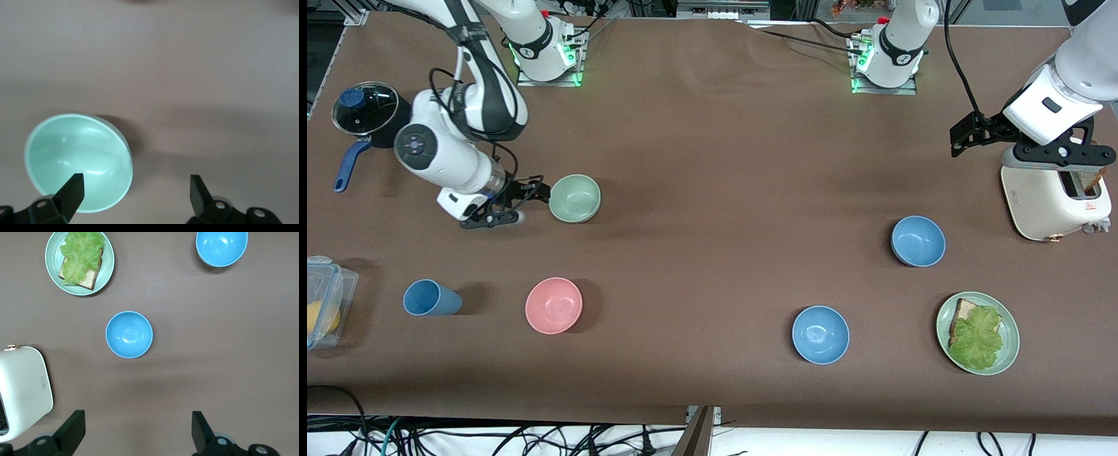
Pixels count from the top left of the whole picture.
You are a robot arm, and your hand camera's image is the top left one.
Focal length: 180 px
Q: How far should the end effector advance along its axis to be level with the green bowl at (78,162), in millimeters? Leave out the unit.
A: 107
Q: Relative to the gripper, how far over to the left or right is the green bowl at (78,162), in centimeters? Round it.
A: 10 left
